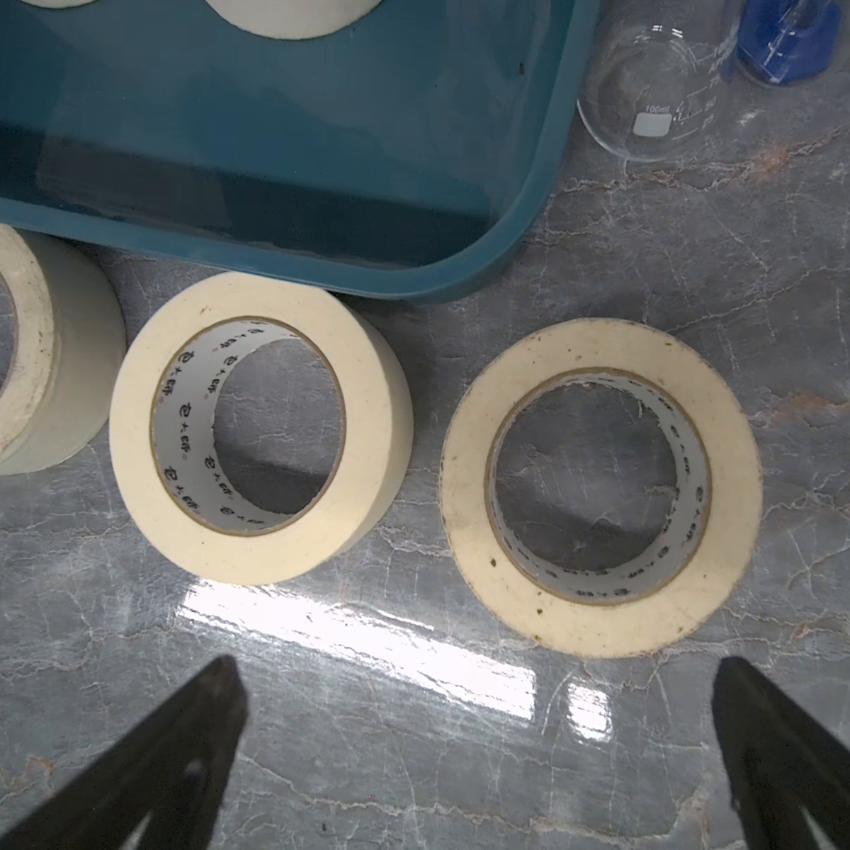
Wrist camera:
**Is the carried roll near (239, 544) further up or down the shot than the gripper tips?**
up

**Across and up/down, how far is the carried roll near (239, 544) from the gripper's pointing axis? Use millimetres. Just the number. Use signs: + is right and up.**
[-92, -38]

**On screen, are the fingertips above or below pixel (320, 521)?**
below

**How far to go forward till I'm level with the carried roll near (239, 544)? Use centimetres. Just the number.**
8.2

